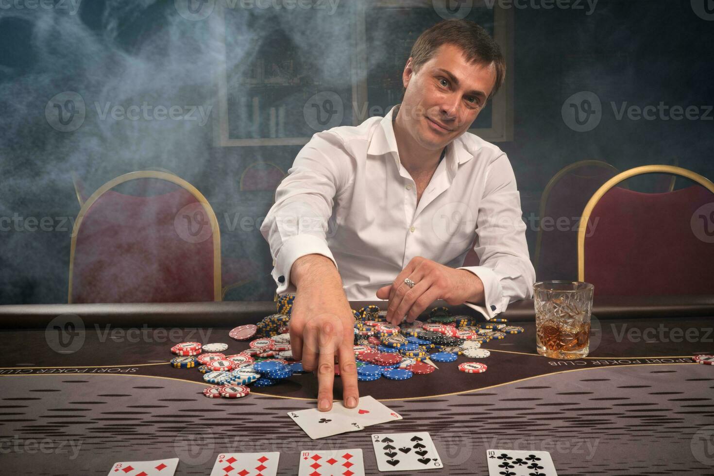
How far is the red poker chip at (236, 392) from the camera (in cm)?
91.0
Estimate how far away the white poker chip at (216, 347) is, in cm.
114.4
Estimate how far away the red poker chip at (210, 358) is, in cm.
106.7
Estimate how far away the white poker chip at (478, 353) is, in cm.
109.4
